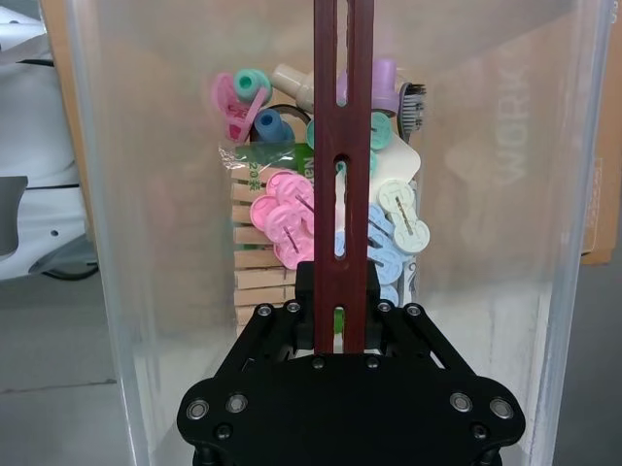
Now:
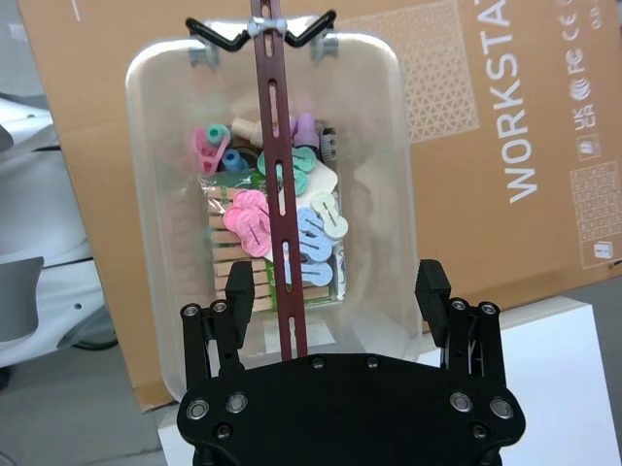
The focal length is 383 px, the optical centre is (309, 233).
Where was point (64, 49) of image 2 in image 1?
out of view
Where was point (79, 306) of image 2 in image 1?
[55, 233]
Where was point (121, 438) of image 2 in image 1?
[87, 367]
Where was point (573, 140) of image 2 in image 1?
[570, 132]
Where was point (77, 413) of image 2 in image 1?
[44, 338]
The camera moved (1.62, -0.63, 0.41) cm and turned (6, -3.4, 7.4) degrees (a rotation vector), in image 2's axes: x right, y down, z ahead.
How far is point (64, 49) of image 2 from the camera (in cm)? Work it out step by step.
Same point in image 1: out of view, so can't triangulate
Depth: about 38.6 cm
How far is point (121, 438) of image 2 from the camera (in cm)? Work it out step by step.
Same point in image 1: (87, 367)
Lens distortion: small
With the camera's turn undone = (87, 367) rotated by (-6, 3.4, -7.4) degrees = (129, 436)
Disparity in x = 129 - 121 = 8 px, too small to triangulate
Depth: about 92.4 cm
